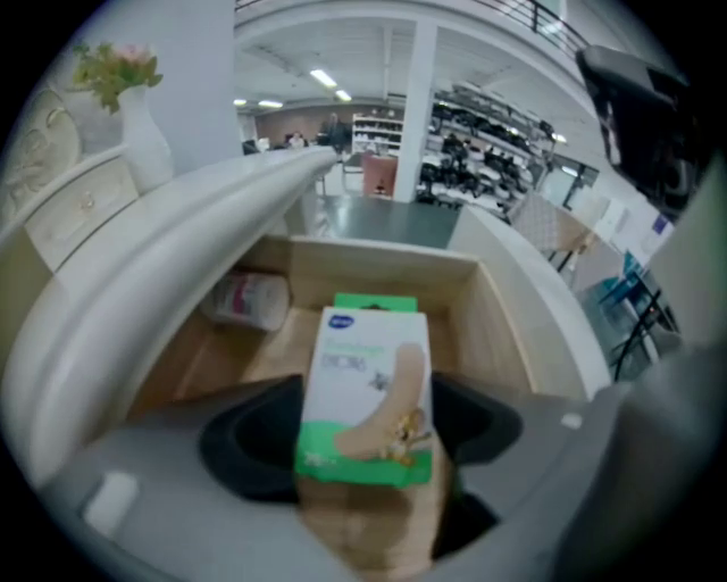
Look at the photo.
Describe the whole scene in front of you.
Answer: My gripper's dark fingers are on either side of a white and green bandage box, over an open wooden drawer that also holds a pale cylindrical container. To the left is cream-coloured furniture with a white vase of flowers on it. Behind is a large, bright room with shelves, a white pillar and ceiling lights.
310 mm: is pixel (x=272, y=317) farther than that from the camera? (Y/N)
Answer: N
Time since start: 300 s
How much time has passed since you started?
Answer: 300 seconds have passed since I started.
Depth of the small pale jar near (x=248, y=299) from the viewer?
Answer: 128 mm
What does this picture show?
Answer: It shows a white and green bandage box between two dark gripper fingers at an open wooden drawer, with a large room full of shelves behind.
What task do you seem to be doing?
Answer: Handling a bandage box at an open drawer
